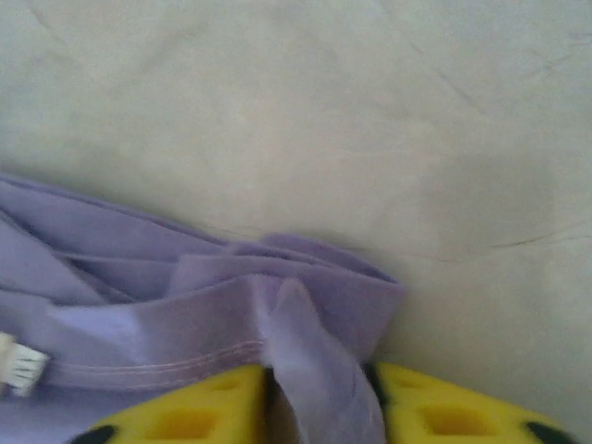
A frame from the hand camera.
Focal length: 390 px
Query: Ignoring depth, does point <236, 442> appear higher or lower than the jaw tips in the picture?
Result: Point <236, 442> is lower in the picture.
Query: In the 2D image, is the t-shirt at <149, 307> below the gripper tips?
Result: Nope.
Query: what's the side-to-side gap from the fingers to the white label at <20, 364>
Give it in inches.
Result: About 3.3 in to the left, I think.
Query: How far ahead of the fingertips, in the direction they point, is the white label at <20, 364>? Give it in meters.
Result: Still 0.014 m.
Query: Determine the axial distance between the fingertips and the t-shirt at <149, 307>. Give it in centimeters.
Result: Approx. 1.8 cm.
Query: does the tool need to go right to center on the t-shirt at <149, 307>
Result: Nope
